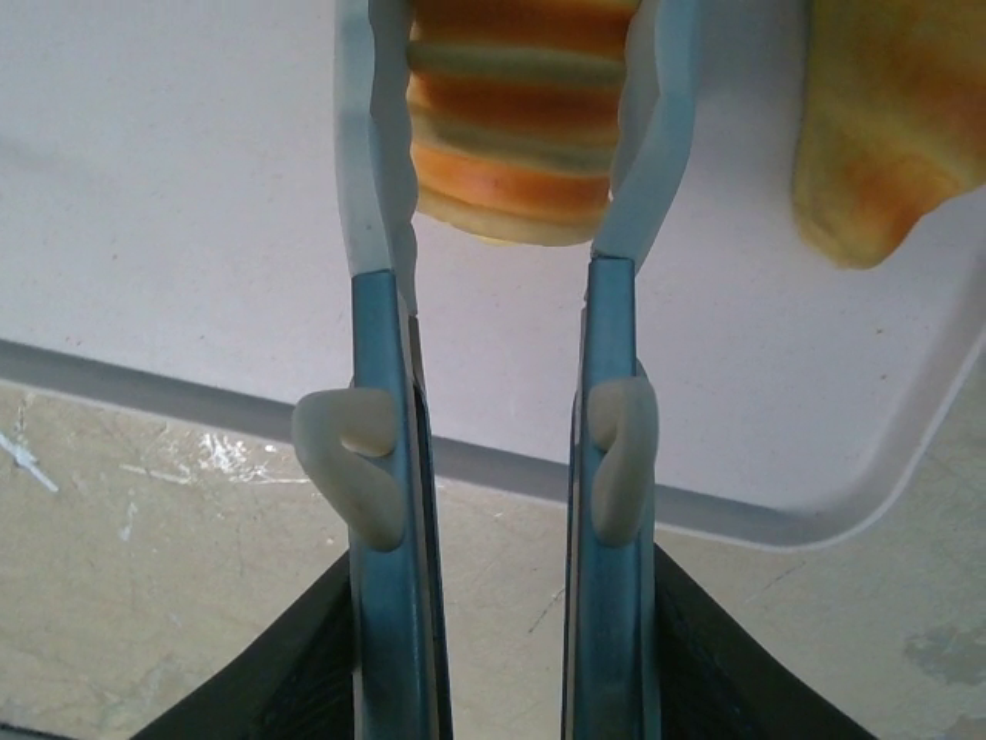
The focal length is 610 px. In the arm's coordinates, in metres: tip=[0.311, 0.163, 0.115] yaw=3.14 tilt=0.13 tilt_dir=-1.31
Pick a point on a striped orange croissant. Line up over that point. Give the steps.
Striped orange croissant: pixel (516, 131)
Where the gripper would land: (514, 353)
Error right in the picture: about 0.002 m
Error up in the picture: about 0.066 m
Picture right, in the arm's axes = (cos(yaw), sin(yaw)) = (cos(3.14), sin(3.14)) = (-1.000, 0.002)
Picture up, in the arm's axes = (-sin(yaw), cos(yaw)) = (-0.002, -1.000)
Move = error right * picture right + error up * picture up = 0.002 * (-1.000, 0.002) + 0.066 * (-0.002, -1.000) = (-0.002, -0.066) m
Target = tip + move = (0.311, 0.163) + (-0.002, -0.066) = (0.309, 0.097) m
Length of the move = sqrt((-0.002)^2 + (-0.066)^2) = 0.066 m
Already lined up (within 0.02 m)? 0.066 >= 0.02, so no
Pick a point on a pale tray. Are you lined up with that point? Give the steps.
Pale tray: pixel (170, 201)
Where the gripper would land: (514, 353)
Error right in the picture: about -0.103 m
Error up in the picture: about 0.050 m
Picture right, in the arm's axes = (cos(yaw), sin(yaw)) = (cos(3.14), sin(3.14)) = (-1.000, 0.002)
Picture up, in the arm's axes = (-sin(yaw), cos(yaw)) = (-0.002, -1.000)
Move = error right * picture right + error up * picture up = -0.103 * (-1.000, 0.002) + 0.050 * (-0.002, -1.000) = (0.103, -0.050) m
Target = tip + move = (0.311, 0.163) + (0.103, -0.050) = (0.414, 0.113) m
Length of the move = sqrt(0.103^2 + (-0.050)^2) = 0.114 m
Lined up (within 0.02 m)? 0.114 >= 0.02, so no
